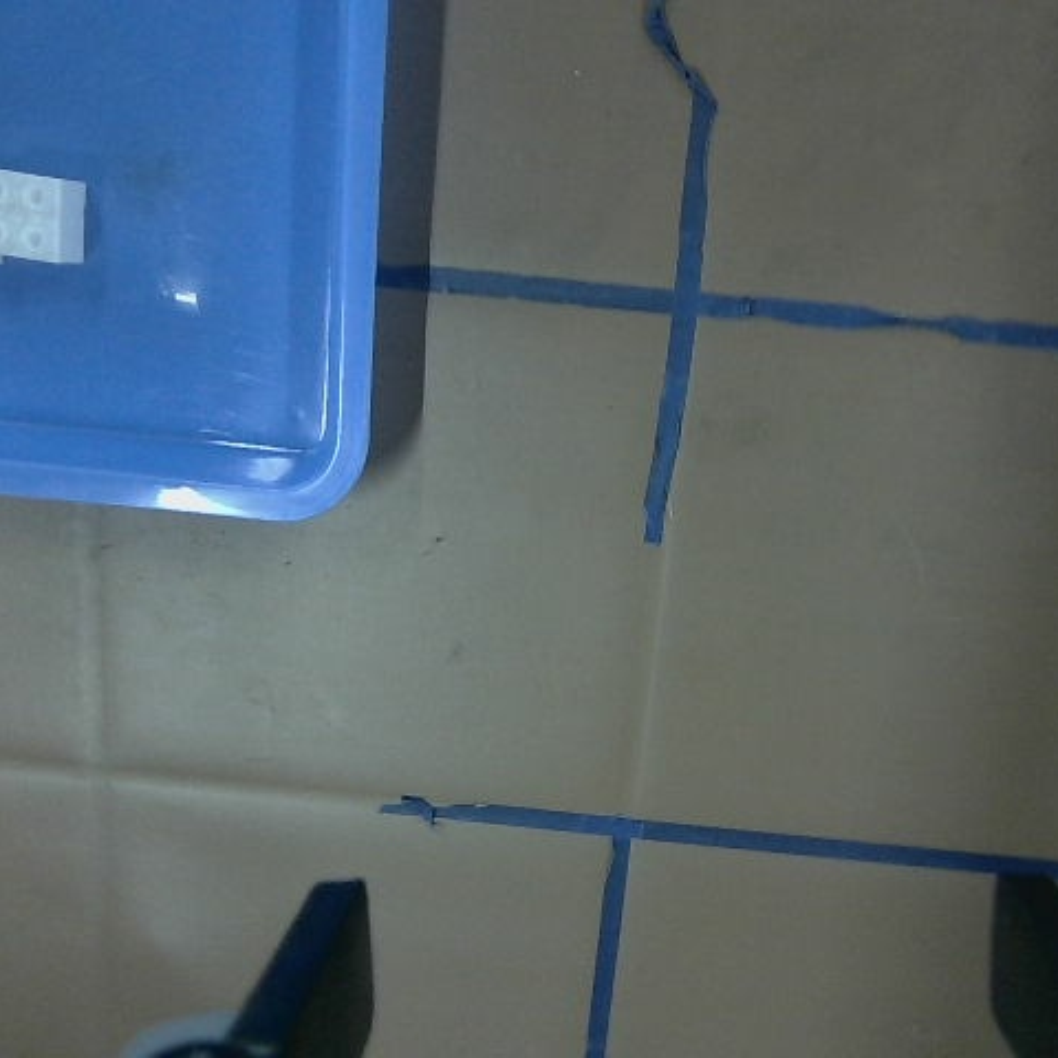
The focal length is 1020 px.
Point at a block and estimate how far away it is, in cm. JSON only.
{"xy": [29, 214], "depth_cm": 39.3}
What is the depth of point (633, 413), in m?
0.424
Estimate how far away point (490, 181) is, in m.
0.403
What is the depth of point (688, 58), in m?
0.389
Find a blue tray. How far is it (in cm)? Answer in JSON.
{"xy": [181, 373], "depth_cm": 42.6}
